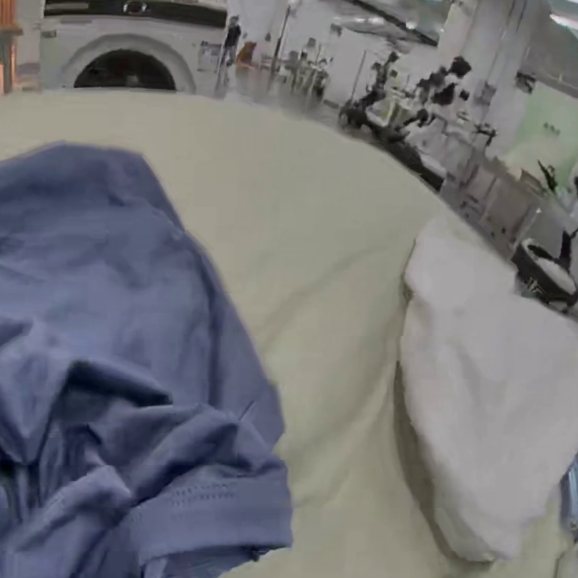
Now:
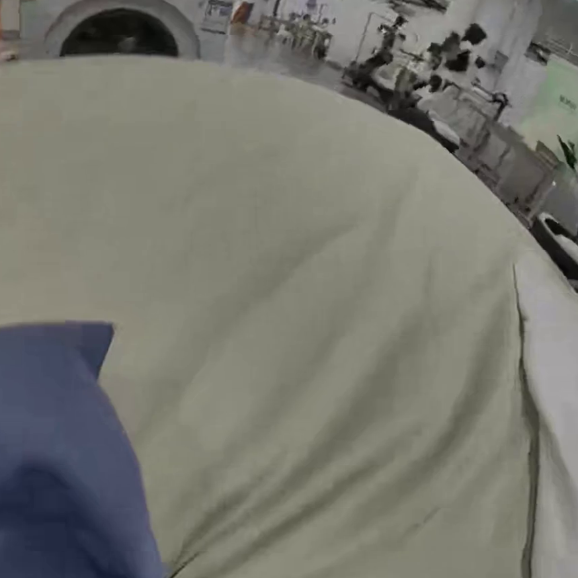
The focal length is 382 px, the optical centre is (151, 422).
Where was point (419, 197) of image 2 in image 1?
[342, 185]
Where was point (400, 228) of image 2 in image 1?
[312, 197]
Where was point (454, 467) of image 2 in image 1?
[323, 297]
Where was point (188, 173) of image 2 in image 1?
[162, 164]
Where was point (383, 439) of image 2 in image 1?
[266, 275]
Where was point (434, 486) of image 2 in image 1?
[305, 300]
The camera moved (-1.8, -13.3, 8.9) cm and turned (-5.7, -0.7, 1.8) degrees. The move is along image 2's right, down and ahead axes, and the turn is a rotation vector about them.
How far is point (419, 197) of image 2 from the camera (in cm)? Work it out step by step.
Match in image 1: (342, 185)
Lens distortion: too large to triangulate
Depth ≈ 26.5 cm
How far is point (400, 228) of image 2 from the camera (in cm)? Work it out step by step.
Match in image 1: (312, 197)
Lens distortion: too large to triangulate
Depth ≈ 22.1 cm
